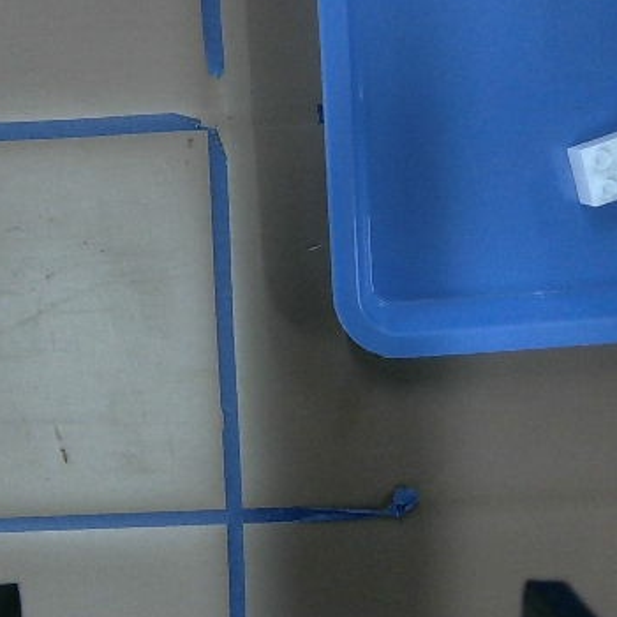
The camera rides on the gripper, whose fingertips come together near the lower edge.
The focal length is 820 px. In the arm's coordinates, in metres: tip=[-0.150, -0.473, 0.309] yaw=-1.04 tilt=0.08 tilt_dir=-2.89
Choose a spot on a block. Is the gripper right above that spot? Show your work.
Block: pixel (609, 163)
Spot straight below the gripper: (249, 294)
Gap right in the picture ≈ 0.190 m
Gap up in the picture ≈ 0.072 m
Picture right, in the arm's axes = (cos(yaw), sin(yaw)) = (cos(-1.04), sin(-1.04)) = (0.506, -0.862)
Picture up, in the arm's axes = (-sin(yaw), cos(yaw)) = (0.862, 0.506)
Move = gap right · picture right + gap up · picture up = 0.190 · (0.506, -0.862) + 0.072 · (0.862, 0.506) = (0.158, -0.127) m
Goal = tip + move = (-0.150, -0.473) + (0.158, -0.127) = (0.008, -0.600) m
Length of the move = √(0.158² + (-0.127)²) = 0.203 m
Lined up (within 0.02 m)? 0.203 ≥ 0.02, so no
